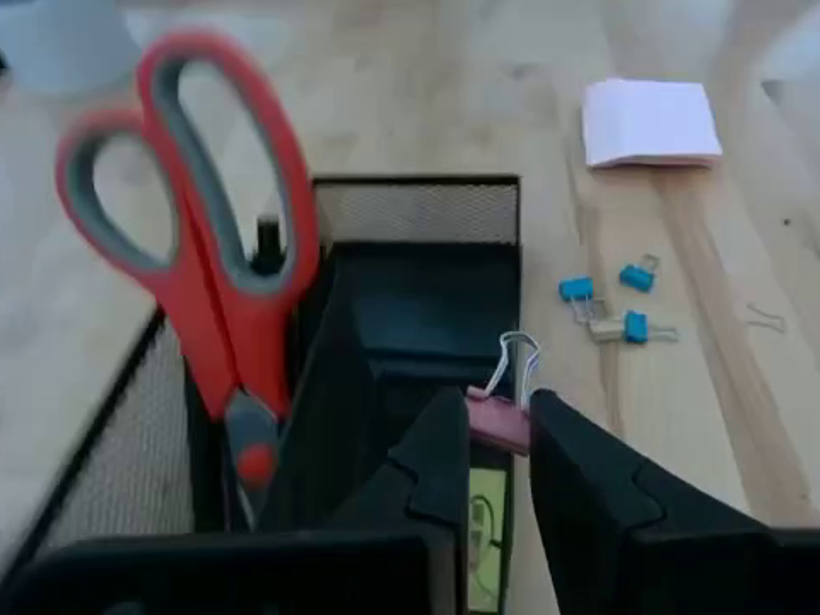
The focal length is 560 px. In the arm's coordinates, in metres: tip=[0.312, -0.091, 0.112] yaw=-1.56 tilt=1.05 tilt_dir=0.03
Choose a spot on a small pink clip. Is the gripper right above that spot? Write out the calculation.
Small pink clip: at (494, 421)
Spot straight below the gripper: (489, 577)
Error right in the picture ~ -0.001 m
Error up in the picture ~ -0.005 m (measured parallel to the ground, though from here the point appears above the landing spot)
Picture right, in the arm's axes = (cos(yaw), sin(yaw)) = (cos(-1.56), sin(-1.56)) = (0.011, -1.000)
Picture up, in the arm's axes = (-sin(yaw), cos(yaw)) = (1.000, 0.011)
Move = error right * picture right + error up * picture up = -0.001 * (0.011, -1.000) + (-0.005) * (1.000, 0.011) = (-0.005, 0.001) m
Target = tip + move = (0.312, -0.091) + (-0.005, 0.001) = (0.307, -0.090) m
Distance to move = sqrt((-0.005)**2 + 0.001**2) = 0.005 m
Lined up (within 0.02 m)? 0.005 < 0.02, so yes
